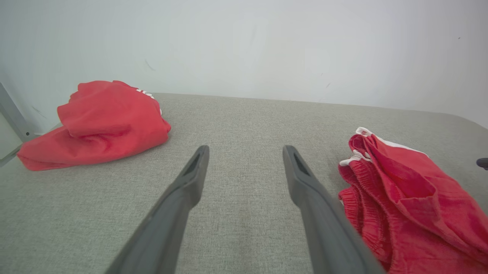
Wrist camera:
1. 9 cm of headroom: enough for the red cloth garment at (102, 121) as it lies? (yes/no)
Yes
